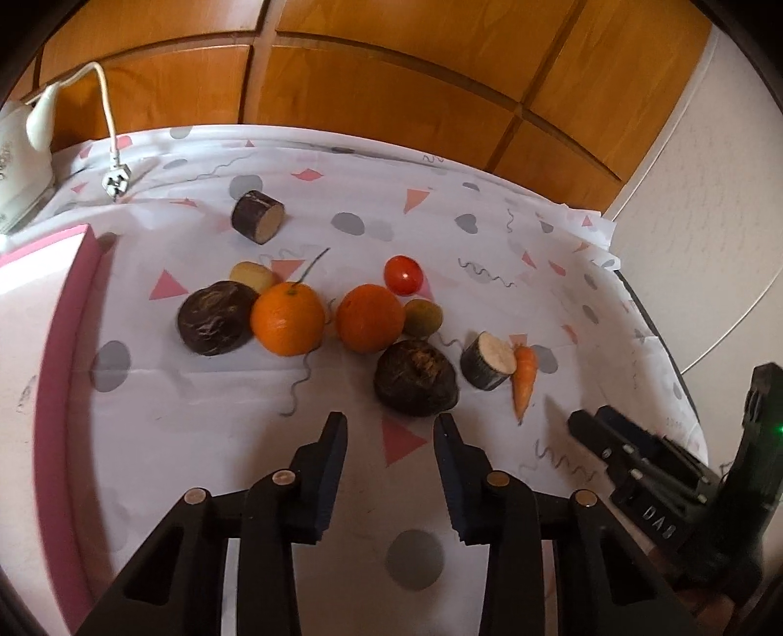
gripper opening for the red tomato: 2.8 cm
depth to the carrot: 19.3 cm
the red tomato camera range: 20.5 cm
real distance the carrot near x=523, y=379 to the small green-brown fruit near x=423, y=317: 8.4 cm
